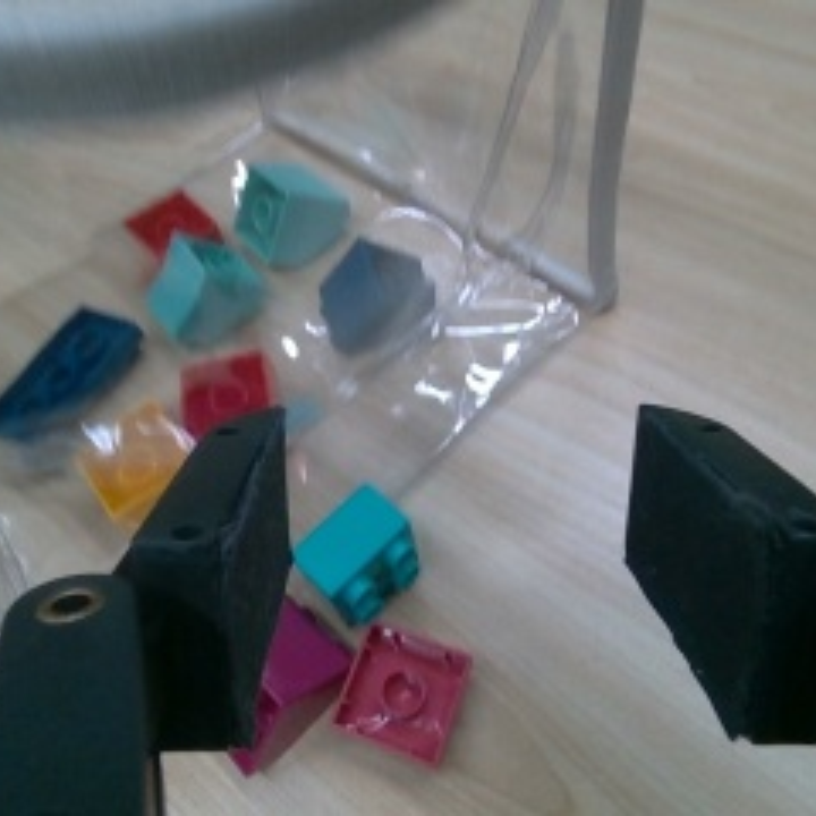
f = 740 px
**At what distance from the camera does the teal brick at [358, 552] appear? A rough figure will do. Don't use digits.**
Twenty-one centimetres.

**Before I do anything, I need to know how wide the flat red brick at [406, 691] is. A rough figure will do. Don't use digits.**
Three centimetres.

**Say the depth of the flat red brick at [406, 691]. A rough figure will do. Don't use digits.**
Twenty-one centimetres.

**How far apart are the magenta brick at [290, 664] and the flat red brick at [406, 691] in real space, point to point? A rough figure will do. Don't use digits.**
Three centimetres.

